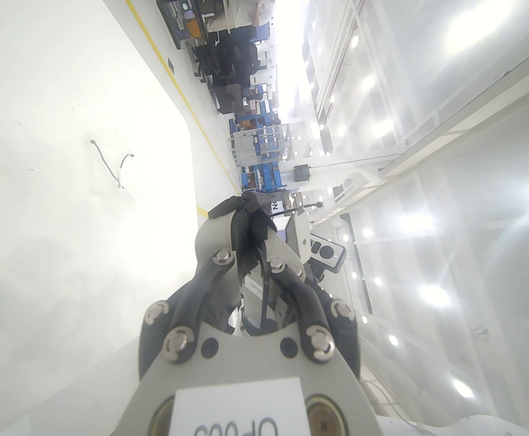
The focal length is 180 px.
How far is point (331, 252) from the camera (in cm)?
23.9
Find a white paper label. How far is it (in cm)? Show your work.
Location: (270, 408)
Endpoints: (174, 406), (304, 406)
Size in pixels = 304 − 174 = 130 px
Real size ≈ 3.4 cm
Depth = focal length × real size ÷ size in pixels = 180 × 3.4 ÷ 130 = 4.7 cm
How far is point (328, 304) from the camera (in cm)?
7.6
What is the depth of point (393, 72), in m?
4.320
